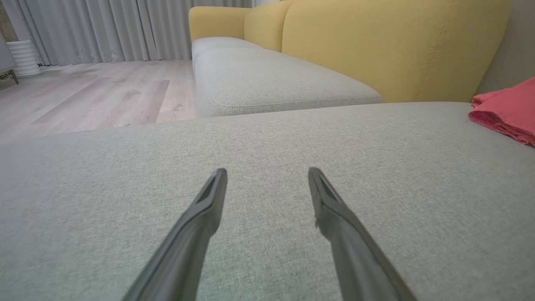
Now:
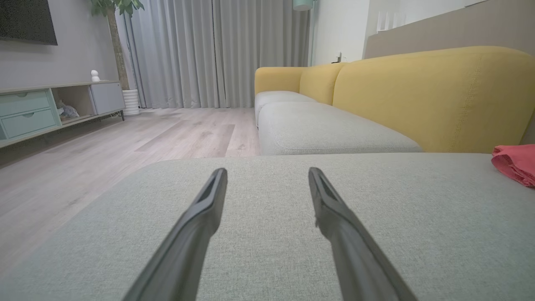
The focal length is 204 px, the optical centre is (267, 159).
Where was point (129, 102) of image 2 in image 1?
[21, 58]
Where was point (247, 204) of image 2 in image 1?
[112, 240]
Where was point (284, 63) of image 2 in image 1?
[224, 3]
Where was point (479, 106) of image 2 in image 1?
[449, 46]
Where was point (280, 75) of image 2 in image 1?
[220, 17]
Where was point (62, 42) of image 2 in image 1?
out of view
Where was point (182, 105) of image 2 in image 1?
[100, 59]
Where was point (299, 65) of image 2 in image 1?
[242, 5]
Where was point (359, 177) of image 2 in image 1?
[330, 147]
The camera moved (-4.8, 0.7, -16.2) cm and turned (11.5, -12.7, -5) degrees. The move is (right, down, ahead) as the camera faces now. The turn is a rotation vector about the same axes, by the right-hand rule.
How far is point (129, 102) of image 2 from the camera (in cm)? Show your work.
Match in image 1: (21, 58)
Lens distortion: too large to triangulate
Estimated depth ≈ 282.6 cm
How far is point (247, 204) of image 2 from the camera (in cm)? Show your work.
Match in image 1: (112, 240)
Lens distortion: small
Without the rotation = (112, 240) rotated by (-11.5, 12.7, 5) degrees = (156, 265)
Parallax in x = 156 - 247 = -91 px
Pixels from centre = 156 - 267 = -111 px
Depth = (focal length · move right - pixels from centre · move ahead) / parallax = (204 · (-4.8) - (-111) · (-16.2)) / (-91) = (-979.2 - 1798.2) / (-91) = -2777.4 / (-91) = 30.5 cm
